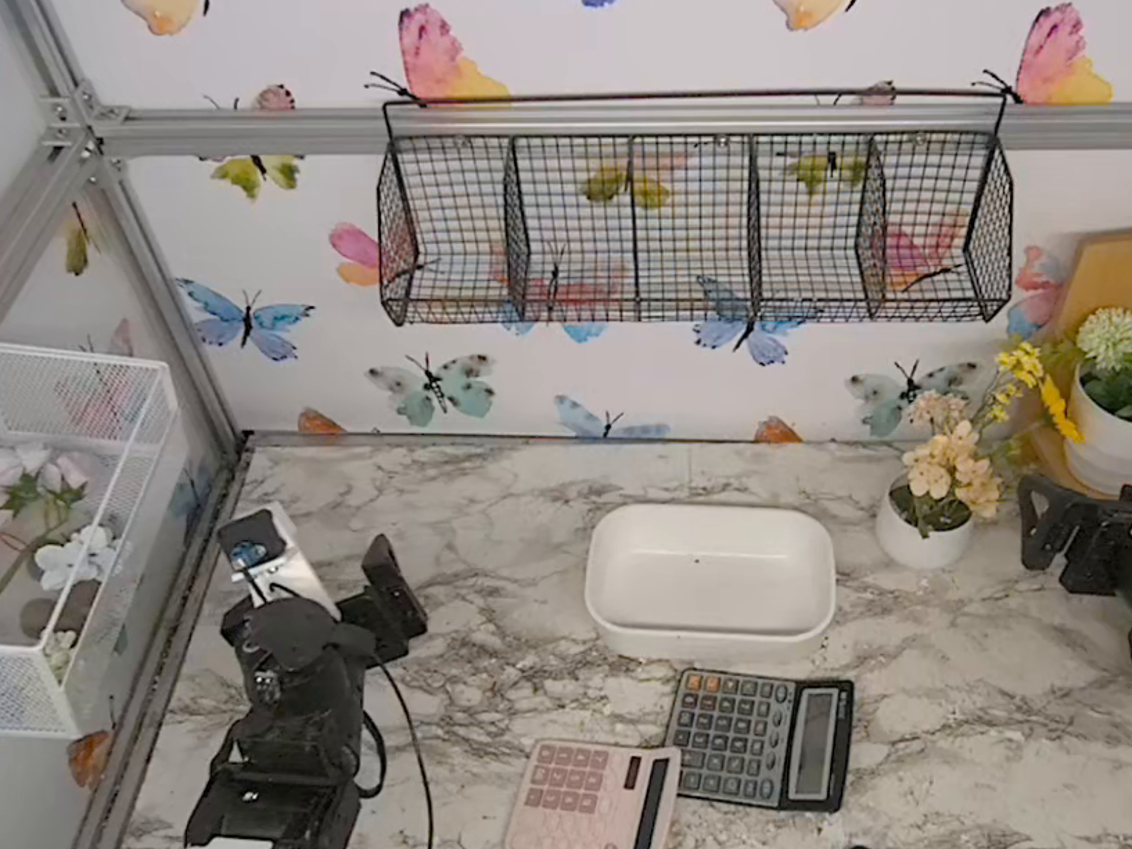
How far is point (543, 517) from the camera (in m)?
1.16
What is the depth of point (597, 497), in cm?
118.6
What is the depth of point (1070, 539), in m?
0.75
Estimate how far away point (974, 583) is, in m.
1.10
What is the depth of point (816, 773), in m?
0.93
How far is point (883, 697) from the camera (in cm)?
101.8
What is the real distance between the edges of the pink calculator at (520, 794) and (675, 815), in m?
0.14
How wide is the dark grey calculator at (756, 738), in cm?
17.0
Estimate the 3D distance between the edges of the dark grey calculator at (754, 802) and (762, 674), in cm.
12.6
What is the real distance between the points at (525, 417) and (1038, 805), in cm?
70.4
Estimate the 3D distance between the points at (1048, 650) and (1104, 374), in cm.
28.0
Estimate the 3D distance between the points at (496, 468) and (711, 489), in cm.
25.2
